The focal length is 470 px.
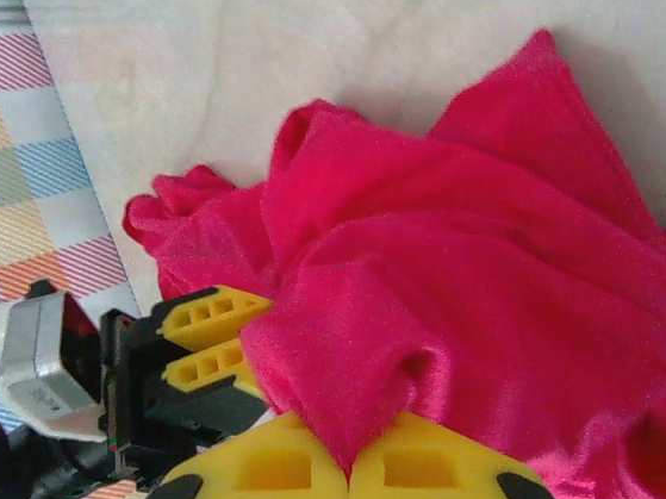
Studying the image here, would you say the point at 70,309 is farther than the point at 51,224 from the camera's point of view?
No

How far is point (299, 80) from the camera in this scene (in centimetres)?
29.3

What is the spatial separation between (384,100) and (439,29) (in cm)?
4.8

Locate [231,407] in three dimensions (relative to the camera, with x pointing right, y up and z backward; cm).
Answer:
(-5.2, -8.1, -24.0)

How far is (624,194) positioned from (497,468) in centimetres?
12.9

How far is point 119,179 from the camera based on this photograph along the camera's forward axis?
627 mm

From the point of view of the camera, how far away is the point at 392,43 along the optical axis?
232 mm

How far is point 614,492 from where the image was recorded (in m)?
0.168

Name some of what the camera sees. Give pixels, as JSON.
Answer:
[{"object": "red t-shirt", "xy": [465, 294]}]

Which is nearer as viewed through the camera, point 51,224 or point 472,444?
point 472,444

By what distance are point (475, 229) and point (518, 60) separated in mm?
69

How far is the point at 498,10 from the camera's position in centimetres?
18.8

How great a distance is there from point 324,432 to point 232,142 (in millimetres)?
334

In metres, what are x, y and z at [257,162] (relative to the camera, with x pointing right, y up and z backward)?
(-0.057, 0.067, -0.359)

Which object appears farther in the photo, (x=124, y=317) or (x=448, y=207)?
(x=124, y=317)

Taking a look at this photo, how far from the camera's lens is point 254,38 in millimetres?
313

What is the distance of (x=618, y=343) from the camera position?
0.471 ft

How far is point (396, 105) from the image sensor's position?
0.797 ft
